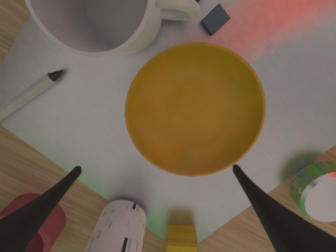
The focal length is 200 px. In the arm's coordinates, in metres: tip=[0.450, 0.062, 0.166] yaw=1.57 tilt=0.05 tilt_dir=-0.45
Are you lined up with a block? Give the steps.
Block: pixel (215, 19)
Going straight down, the gripper lands at: (164, 112)
Gap right in the image ≈ 0.057 m
Gap up in the image ≈ 0.107 m
Image right, in the arm's axes = (cos(yaw), sin(yaw)) = (cos(1.57), sin(1.57)) = (0.001, 1.000)
Image up, in the arm's axes = (-sin(yaw), cos(yaw)) = (-1.000, 0.001)
Move = gap right × image right + gap up × image up = 0.057 × (0.001, 1.000) + 0.107 × (-1.000, 0.001) = (-0.107, 0.057) m
New position = tip + move = (0.450, 0.062) + (-0.107, 0.057) = (0.343, 0.119) m
Distance to move = √((-0.107)² + 0.057²) = 0.121 m
Lined up (within 0.02 m)? 0.121 ≥ 0.02, so no
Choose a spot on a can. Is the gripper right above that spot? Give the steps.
Can: pixel (119, 228)
Going straight down, the gripper lands at: (164, 112)
Gap right in the image ≈ -0.063 m
Gap up in the image ≈ -0.145 m
Image right, in the arm's axes = (cos(yaw), sin(yaw)) = (cos(1.57), sin(1.57)) = (0.001, 1.000)
Image up, in the arm's axes = (-sin(yaw), cos(yaw)) = (-1.000, 0.001)
Move = gap right × image right + gap up × image up = -0.063 × (0.001, 1.000) + (-0.145) × (-1.000, 0.001) = (0.145, -0.063) m
New position = tip + move = (0.450, 0.062) + (0.145, -0.063) = (0.595, -0.001) m
Distance to move = √(0.145² + (-0.063)²) = 0.158 m
Lined up (within 0.02 m)? 0.158 ≥ 0.02, so no
